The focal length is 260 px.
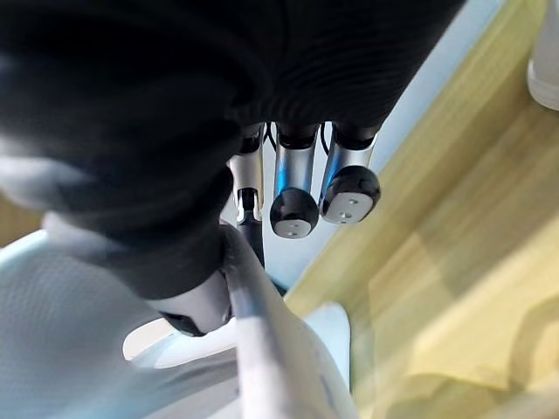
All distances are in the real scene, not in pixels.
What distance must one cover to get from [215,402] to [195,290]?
0.323 ft

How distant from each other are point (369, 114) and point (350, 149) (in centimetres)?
3.8

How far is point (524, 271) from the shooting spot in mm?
143

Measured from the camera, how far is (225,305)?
0.083 metres

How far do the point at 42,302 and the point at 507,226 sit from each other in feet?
0.835

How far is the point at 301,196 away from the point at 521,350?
129 mm

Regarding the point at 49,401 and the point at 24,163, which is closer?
the point at 24,163

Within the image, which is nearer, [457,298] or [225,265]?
[225,265]

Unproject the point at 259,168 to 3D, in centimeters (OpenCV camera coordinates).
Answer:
(-0.7, -2.7, 13.8)

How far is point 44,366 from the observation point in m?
0.108

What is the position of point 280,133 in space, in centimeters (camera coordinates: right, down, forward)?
(0.4, -3.8, 11.7)

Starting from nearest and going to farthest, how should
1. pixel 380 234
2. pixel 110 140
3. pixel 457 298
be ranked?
pixel 110 140
pixel 457 298
pixel 380 234

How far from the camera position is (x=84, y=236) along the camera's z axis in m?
0.053

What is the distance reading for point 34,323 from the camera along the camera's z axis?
105mm

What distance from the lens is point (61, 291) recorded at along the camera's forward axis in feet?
0.351

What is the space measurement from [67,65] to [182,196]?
2.7 centimetres

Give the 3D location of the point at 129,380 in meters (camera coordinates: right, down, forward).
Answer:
(-0.072, 0.081, 0.132)

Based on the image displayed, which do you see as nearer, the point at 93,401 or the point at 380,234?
the point at 93,401

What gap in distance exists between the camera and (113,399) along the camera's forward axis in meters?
0.126

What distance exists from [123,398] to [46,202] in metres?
0.129

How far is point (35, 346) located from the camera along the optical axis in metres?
0.105

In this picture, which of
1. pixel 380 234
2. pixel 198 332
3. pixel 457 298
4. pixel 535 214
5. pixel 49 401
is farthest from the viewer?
pixel 380 234

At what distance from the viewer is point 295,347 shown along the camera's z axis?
0.217 ft
